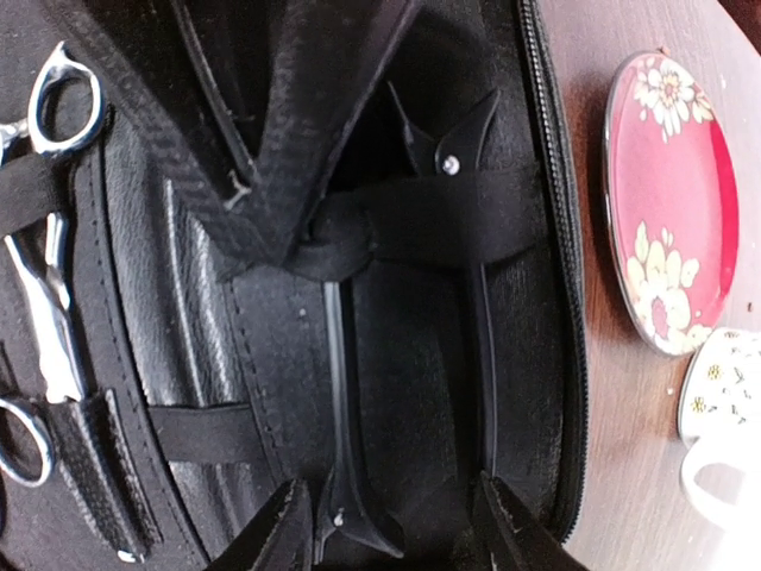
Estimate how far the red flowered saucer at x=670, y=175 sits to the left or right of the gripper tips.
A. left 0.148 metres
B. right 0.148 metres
B
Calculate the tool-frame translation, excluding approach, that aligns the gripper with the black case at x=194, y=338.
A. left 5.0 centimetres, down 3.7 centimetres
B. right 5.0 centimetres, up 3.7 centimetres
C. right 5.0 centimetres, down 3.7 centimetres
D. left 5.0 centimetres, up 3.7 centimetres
D
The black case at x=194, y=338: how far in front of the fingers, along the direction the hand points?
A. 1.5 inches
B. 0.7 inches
B
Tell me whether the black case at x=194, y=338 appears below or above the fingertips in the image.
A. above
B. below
A
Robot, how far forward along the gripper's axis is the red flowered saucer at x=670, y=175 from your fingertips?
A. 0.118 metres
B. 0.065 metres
A
